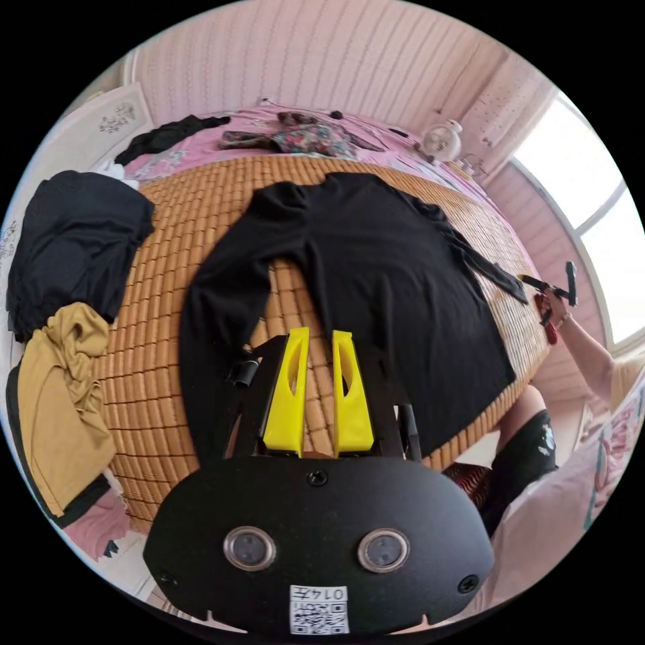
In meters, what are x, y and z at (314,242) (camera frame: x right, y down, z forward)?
(-0.017, -0.143, 0.292)

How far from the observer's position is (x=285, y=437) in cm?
6.2

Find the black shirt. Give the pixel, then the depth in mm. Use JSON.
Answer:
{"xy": [390, 269], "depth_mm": 315}

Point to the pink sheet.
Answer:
(255,124)

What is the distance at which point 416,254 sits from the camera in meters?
0.350

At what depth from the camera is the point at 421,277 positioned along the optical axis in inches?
12.96

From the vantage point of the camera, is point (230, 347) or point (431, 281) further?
point (431, 281)

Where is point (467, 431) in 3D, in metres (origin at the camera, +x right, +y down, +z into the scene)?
(0.261, 0.187, 0.254)

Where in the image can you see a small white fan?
(440, 141)

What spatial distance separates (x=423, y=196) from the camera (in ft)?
1.562

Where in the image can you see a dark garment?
(164, 134)

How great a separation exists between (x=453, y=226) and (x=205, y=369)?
70.9 centimetres

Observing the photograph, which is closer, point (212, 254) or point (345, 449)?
point (345, 449)

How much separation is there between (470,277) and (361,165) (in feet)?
1.541

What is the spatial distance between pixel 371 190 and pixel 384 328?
0.371 meters

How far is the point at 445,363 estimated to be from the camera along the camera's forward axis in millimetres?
280

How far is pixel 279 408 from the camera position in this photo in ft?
0.238

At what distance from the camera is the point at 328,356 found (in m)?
0.248

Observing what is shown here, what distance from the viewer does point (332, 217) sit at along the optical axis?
326mm

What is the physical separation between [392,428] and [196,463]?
0.813ft

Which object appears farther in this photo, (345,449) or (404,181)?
(404,181)

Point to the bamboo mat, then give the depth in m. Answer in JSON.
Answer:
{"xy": [201, 222], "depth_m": 0.277}

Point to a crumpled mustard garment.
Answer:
(54, 403)
